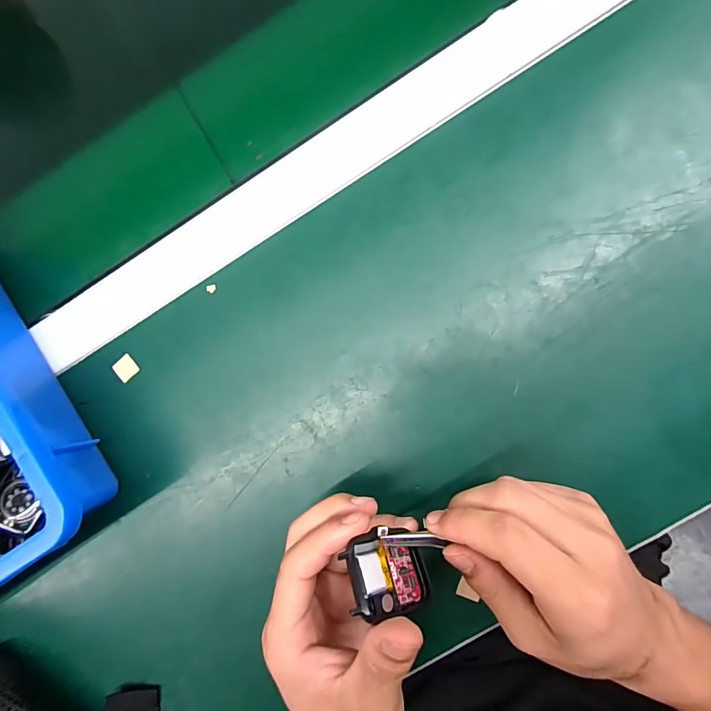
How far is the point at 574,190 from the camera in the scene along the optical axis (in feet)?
0.807

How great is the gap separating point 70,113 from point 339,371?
932 mm

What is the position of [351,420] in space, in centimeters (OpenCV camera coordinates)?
(-0.2, 4.5, 26.0)

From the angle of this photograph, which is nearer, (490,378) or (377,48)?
(490,378)

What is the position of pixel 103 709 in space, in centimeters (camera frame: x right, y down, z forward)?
(-17.0, 24.0, 26.2)

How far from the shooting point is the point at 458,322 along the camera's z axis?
25.2 cm

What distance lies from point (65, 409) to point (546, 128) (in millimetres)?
380

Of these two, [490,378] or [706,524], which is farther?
[706,524]

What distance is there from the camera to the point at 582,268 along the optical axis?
0.244 metres

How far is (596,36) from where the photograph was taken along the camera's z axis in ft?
0.823

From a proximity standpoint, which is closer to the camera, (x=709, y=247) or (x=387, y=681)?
(x=387, y=681)

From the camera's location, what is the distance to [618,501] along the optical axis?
0.232 meters

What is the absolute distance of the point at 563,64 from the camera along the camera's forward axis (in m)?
0.253

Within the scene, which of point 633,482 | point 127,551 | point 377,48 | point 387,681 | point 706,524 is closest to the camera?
point 387,681

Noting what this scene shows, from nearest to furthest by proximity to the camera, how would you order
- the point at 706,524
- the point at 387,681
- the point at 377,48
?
the point at 387,681 → the point at 377,48 → the point at 706,524

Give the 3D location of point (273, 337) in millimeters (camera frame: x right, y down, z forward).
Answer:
(-57, -12, 272)

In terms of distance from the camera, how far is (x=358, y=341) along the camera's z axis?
0.262 m

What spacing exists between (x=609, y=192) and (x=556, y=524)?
20.8cm

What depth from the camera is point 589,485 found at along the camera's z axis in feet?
0.777

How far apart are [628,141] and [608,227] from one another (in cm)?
5.8

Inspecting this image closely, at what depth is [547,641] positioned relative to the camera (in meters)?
0.179

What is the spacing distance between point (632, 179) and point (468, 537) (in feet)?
0.795

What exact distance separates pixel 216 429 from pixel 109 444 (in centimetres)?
7.8
